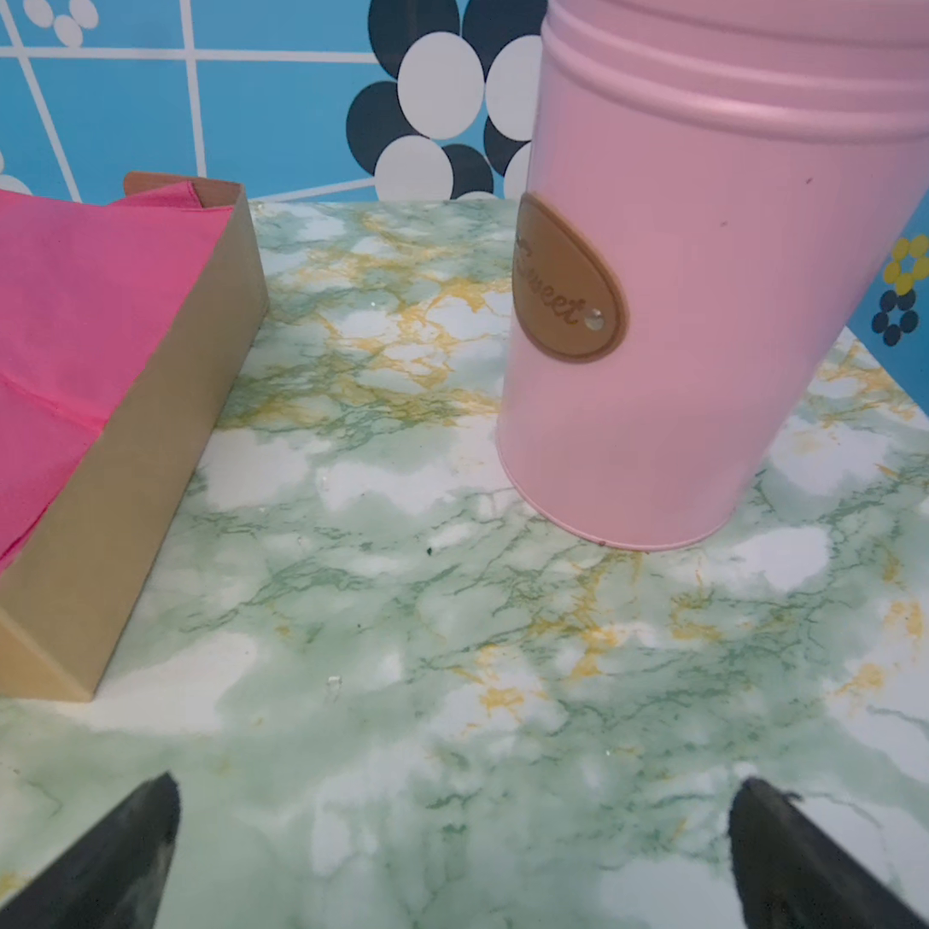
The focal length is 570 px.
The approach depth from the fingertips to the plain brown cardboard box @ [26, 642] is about five centimetres.
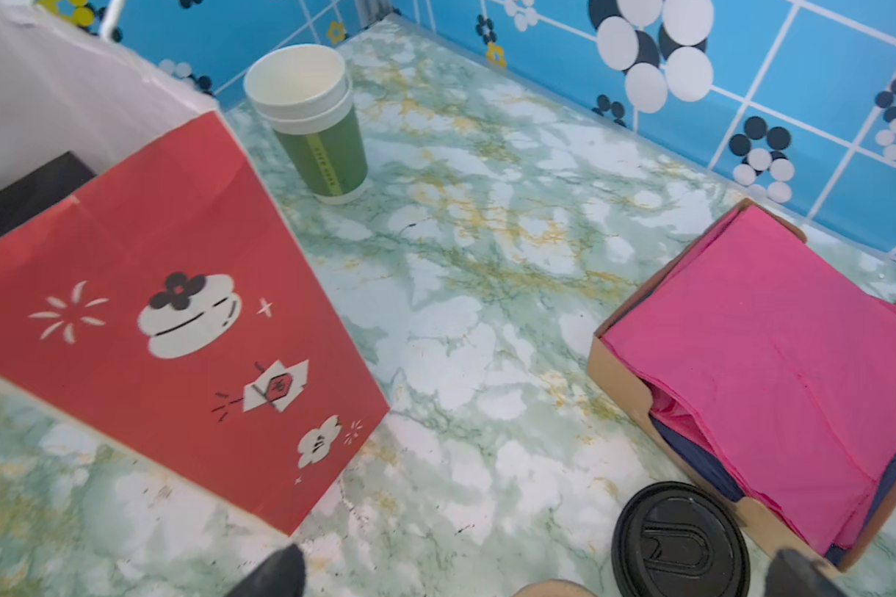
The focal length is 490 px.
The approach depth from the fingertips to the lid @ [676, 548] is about sixteen centimetres.
